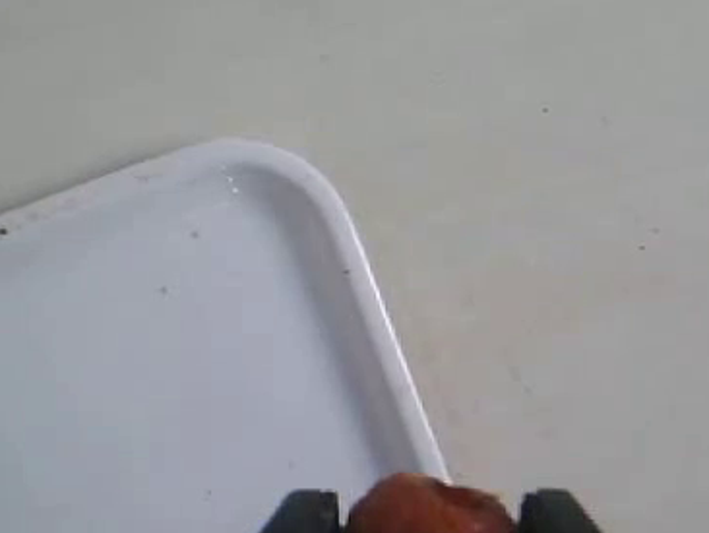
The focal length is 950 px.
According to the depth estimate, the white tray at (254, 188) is 25 cm from the camera.
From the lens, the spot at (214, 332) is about 26 cm away.
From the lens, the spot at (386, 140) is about 25 cm away.
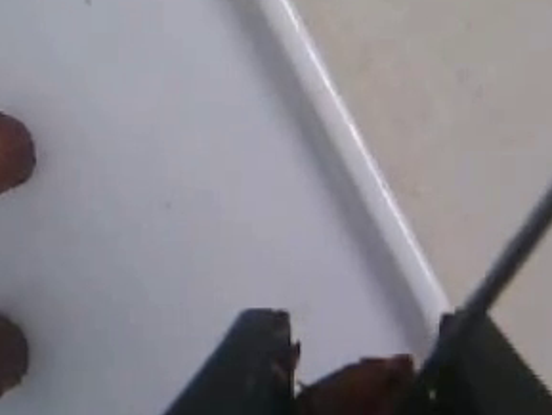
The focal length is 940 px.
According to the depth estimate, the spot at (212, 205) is 25 cm from the camera.
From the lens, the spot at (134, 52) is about 24 cm away.
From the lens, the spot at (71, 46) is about 25 cm away.
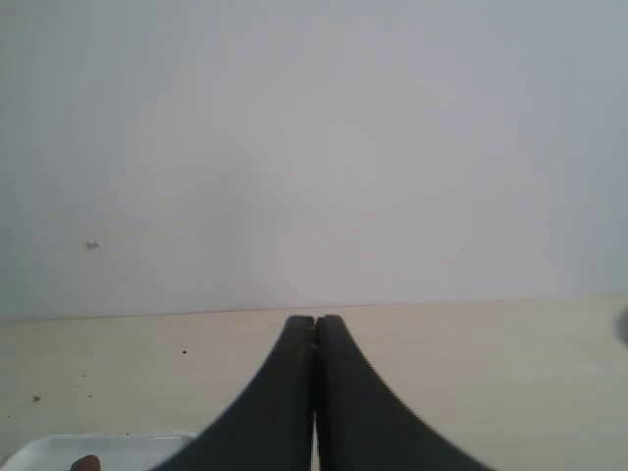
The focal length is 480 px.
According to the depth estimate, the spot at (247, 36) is 61 cm from the camera.
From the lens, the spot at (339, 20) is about 60 cm away.
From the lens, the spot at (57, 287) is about 73 cm away.
